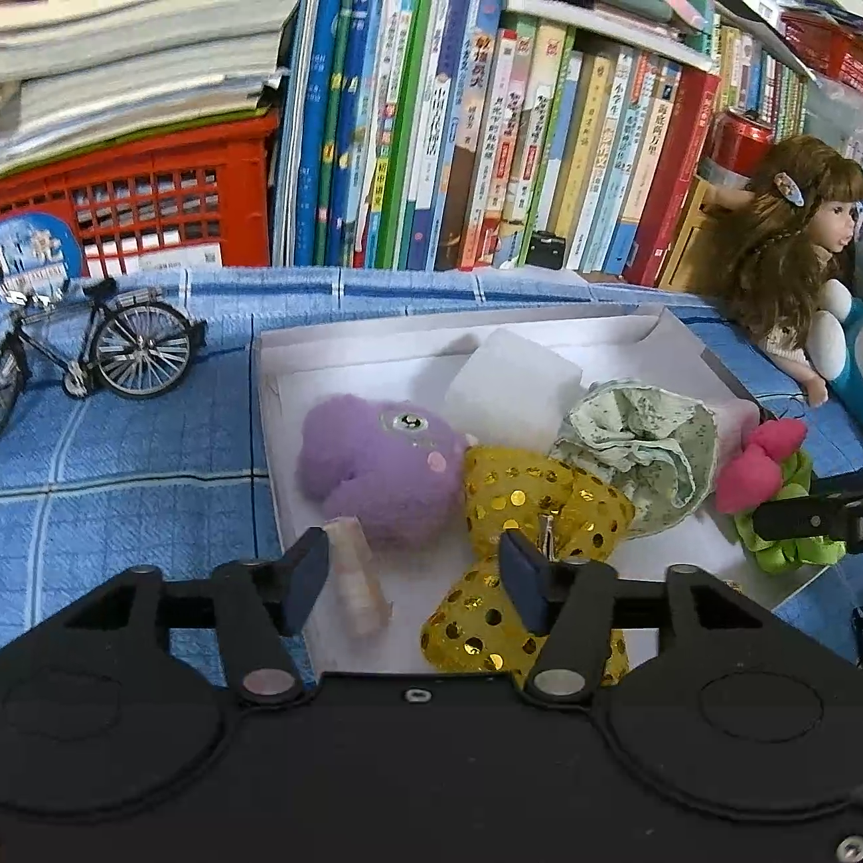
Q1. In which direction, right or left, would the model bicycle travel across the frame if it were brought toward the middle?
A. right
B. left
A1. A

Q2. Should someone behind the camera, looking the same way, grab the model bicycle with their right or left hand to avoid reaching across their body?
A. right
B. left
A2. B

